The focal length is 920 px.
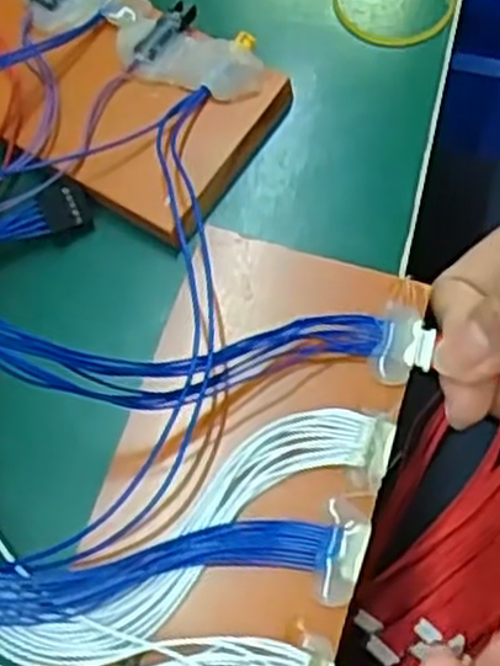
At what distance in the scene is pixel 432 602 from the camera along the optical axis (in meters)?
0.35

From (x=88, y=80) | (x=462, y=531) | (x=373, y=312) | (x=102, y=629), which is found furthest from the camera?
(x=462, y=531)

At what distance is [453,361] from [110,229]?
0.12 meters

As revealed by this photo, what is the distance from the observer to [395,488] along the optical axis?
0.38 metres

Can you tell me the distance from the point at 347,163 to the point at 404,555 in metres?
0.16

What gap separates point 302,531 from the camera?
253 mm

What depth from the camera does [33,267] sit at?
1.001 feet

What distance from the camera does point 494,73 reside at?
0.66 m

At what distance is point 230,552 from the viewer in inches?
9.92

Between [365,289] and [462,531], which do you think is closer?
[365,289]

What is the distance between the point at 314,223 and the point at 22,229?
9.3 cm

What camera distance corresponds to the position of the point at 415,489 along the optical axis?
0.38m

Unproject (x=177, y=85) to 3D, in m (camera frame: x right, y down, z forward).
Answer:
(-0.025, -0.084, 0.309)

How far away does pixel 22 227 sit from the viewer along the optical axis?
296 millimetres

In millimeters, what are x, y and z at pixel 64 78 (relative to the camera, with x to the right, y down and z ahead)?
(-63, -87, 313)

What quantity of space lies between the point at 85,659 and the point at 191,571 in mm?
33

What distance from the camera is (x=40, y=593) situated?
0.25 metres

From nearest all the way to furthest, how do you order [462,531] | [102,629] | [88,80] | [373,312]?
[102,629] → [373,312] → [88,80] → [462,531]

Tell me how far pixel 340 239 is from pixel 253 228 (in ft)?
0.09

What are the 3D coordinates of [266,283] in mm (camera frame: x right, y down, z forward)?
(5, -15, 281)

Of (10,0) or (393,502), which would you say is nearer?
(10,0)

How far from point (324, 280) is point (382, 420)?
48 mm
